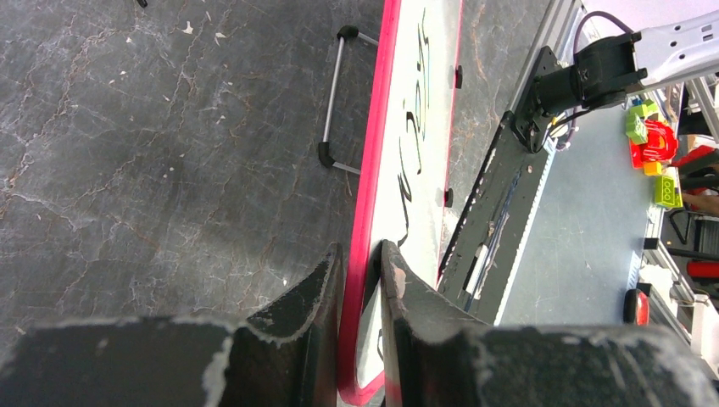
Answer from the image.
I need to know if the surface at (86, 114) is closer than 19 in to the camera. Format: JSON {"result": true}
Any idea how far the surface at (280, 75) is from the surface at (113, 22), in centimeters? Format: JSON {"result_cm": 13.1}
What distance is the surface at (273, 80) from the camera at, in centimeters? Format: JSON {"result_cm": 33.8}
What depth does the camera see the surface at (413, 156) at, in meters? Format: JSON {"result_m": 0.198}
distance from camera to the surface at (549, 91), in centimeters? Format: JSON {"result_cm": 55.7}
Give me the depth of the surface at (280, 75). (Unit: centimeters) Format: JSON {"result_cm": 34.3}
